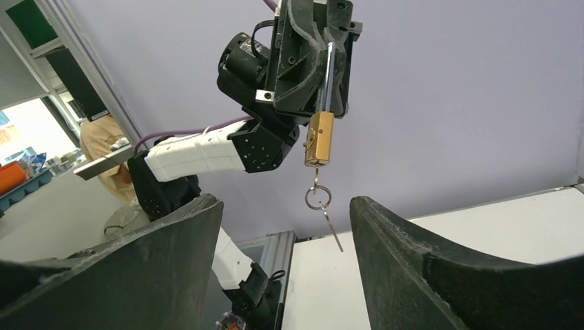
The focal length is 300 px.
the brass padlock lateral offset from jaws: Right: 0.7 inches
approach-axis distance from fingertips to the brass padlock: 1.1 inches
